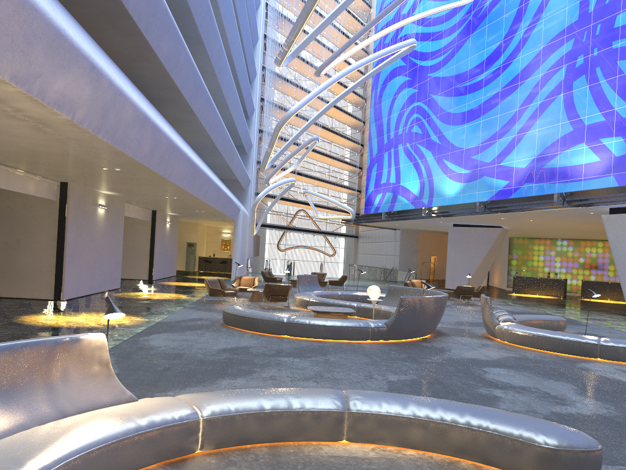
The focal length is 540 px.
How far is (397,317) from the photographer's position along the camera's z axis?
37.0 feet

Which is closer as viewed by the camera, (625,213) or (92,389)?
(92,389)

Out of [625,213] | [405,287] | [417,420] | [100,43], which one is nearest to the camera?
[417,420]

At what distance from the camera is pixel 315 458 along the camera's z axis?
472 centimetres

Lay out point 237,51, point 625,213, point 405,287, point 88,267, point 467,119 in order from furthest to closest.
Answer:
point 467,119
point 237,51
point 625,213
point 88,267
point 405,287

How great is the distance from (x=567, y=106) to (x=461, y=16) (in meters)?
11.0

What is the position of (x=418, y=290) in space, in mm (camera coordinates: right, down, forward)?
(2879, 1005, 14791)

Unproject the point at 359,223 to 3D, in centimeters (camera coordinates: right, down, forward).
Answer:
(355, -226, 4110)

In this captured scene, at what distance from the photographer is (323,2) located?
52048 millimetres

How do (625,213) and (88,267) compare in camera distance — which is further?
(625,213)

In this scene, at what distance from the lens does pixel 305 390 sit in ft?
17.7

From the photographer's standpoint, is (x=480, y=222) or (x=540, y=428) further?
(x=480, y=222)

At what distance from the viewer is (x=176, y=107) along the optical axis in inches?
766

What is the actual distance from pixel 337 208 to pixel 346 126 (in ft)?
29.0

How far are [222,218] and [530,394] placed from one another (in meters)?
24.6

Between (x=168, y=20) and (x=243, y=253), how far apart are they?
79.1 ft

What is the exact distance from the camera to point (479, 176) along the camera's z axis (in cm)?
2893

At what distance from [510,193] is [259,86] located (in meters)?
23.4

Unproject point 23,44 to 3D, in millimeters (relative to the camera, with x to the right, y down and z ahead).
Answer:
(-3088, -2229, 5780)

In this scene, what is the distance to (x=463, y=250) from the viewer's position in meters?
33.7

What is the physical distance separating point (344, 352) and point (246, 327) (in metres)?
2.64

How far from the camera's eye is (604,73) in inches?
856

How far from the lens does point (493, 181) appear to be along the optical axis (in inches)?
1095
